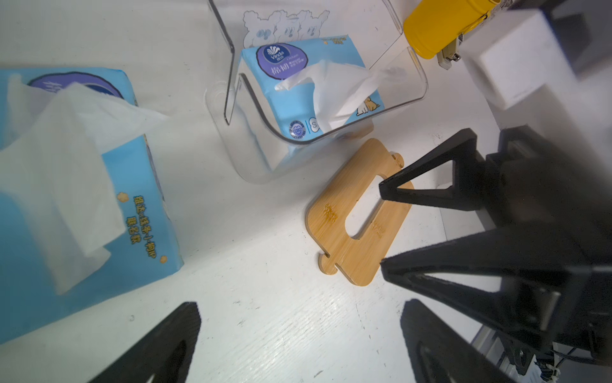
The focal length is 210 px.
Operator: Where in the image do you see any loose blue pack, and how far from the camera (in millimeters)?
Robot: (x=83, y=199), 78 mm
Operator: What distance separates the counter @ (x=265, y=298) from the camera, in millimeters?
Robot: Roughly 205 mm.
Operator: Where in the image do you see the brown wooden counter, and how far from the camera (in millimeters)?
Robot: The camera can't see the brown wooden counter from here.
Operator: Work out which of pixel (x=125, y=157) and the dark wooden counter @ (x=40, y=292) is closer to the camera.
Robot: I can't find the dark wooden counter in this picture.
